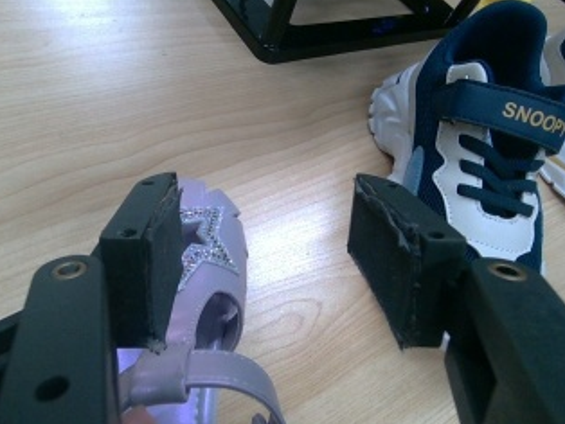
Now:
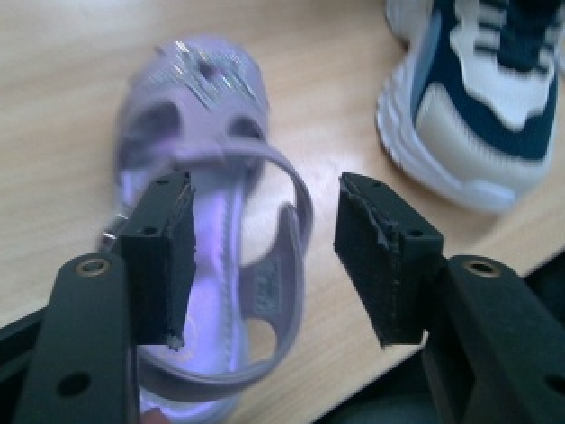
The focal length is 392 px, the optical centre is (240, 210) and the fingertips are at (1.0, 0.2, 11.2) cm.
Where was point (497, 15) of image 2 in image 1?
[478, 158]
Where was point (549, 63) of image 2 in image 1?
[533, 204]
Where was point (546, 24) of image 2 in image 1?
[526, 169]
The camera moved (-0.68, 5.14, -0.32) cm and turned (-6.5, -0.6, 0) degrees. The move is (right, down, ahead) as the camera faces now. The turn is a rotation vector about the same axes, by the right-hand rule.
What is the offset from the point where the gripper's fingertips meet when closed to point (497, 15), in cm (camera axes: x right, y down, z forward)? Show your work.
Match in image 1: (478, 158)
Lens distortion: small
With the camera's turn undone = (478, 158) rotated by (6.5, 0.6, 0) degrees = (489, 111)
Parallax in y = 111 − 15 = 96 px
Pixels from centre = 111 − 210 = -99 px
Depth = (focal length × move down − pixels from centre × move ahead) ÷ parallax = (392 × 5.14 − (-99) × (-0.32)) ÷ 96 = (2014.88 − 31.68) ÷ 96 = 1983.2 ÷ 96 = 20.7 cm
Right of the camera ≈ 13.8 cm
Down from the camera ≈ -10.5 cm
From the fingertips = (right, down, depth) − fingertips = (13.8, -10.5, 20.7) − (1.0, 0.2, 11.2) = (12.8, -10.7, 9.5) cm
Is that point where the fingertips would close? no
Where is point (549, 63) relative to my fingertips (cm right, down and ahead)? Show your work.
Match in image 1: (533, 204)
Lens distortion: small
With the camera's turn undone = (533, 204) rotated by (6.5, 0.6, 0) degrees = (542, 159)
Parallax in y = 159 − 63 = 96 px
Pixels from centre = 159 − 210 = -51 px
Depth = (focal length × move down − pixels from centre × move ahead) ÷ parallax = (392 × 5.14 − (-51) × (-0.32)) ÷ 96 = (2014.88 − 16.32) ÷ 96 = 1998.56 ÷ 96 = 20.8 cm
Right of the camera ≈ 16.6 cm
Down from the camera ≈ -7.9 cm
From the fingertips = (right, down, depth) − fingertips = (16.6, -7.9, 20.8) − (1.0, 0.2, 11.2) = (15.6, -8.1, 9.6) cm
Is that point where the fingertips would close? no
